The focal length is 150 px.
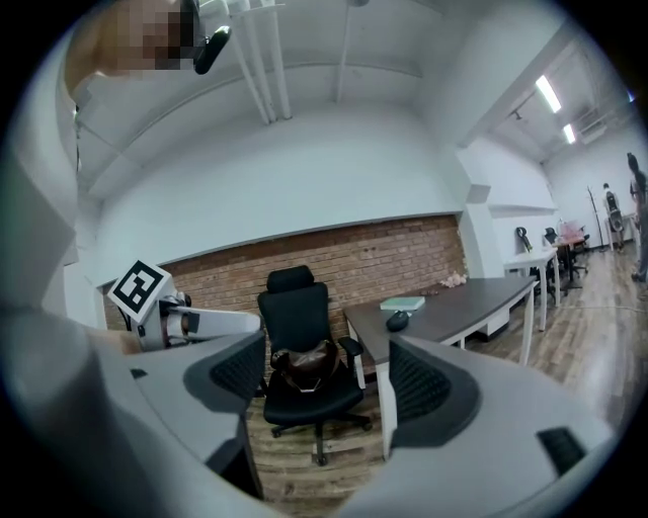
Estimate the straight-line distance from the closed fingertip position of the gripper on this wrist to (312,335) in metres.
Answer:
1.036

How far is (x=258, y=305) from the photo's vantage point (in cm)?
103.3

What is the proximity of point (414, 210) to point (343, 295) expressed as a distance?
0.974 metres

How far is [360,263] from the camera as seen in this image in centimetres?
126.8

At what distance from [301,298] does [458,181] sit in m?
1.901

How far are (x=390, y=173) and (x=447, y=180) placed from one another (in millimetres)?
718

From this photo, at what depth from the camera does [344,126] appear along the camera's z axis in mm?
1320

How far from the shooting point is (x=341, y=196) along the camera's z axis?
1.197 meters

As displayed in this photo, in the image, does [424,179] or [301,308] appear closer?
[301,308]

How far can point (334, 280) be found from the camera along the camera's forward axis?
1.242m

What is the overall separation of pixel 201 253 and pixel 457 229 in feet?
8.409

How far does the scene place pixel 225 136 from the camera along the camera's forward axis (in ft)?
4.152

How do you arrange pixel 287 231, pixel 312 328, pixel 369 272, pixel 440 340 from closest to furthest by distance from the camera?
pixel 440 340, pixel 312 328, pixel 287 231, pixel 369 272

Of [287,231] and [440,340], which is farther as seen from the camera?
[287,231]

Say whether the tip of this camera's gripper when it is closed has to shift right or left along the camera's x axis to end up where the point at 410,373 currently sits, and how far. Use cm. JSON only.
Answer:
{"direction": "right", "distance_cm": 4.8}

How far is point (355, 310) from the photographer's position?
107.6 cm

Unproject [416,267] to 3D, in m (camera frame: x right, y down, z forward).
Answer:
(0.832, 0.079, 1.283)

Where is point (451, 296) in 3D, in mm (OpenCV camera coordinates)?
(791, 241, 794)

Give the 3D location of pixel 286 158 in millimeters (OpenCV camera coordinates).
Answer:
(-370, -931, 1234)

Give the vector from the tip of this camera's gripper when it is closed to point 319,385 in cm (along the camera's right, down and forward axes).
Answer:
(-2.9, 62.8, 57.1)

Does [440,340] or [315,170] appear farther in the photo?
[315,170]

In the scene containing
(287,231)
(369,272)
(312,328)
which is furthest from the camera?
(369,272)

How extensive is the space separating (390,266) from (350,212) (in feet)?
1.886

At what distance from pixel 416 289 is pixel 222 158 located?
2304 millimetres

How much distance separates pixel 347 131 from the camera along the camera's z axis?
131.2cm

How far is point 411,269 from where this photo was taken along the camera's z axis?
127.8 cm

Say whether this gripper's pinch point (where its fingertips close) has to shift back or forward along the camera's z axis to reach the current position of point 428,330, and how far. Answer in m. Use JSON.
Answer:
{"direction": "forward", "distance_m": 0.402}
